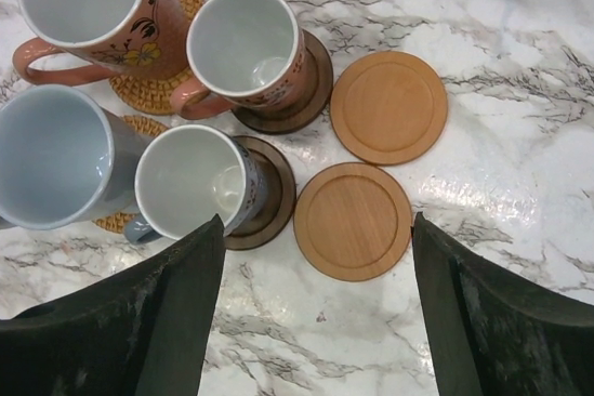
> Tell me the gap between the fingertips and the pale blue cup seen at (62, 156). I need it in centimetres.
~23.5 centimetres
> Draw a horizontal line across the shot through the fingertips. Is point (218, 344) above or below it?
below
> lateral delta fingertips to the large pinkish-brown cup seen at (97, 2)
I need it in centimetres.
16.2 centimetres to the left
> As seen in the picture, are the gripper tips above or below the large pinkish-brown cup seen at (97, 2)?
below
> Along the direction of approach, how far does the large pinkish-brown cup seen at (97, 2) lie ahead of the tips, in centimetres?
~20.8 centimetres
